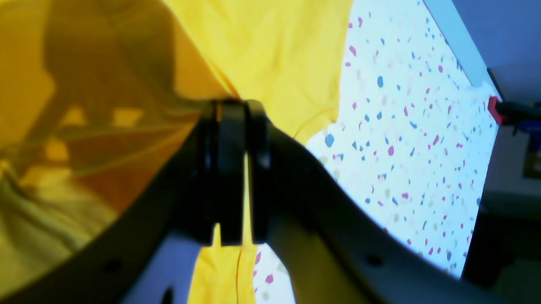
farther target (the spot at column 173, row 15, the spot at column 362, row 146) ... the spot at column 362, row 146
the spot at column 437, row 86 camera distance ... 52.6 centimetres
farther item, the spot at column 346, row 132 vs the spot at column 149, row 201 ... the spot at column 346, row 132
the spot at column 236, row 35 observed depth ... 27.5 centimetres
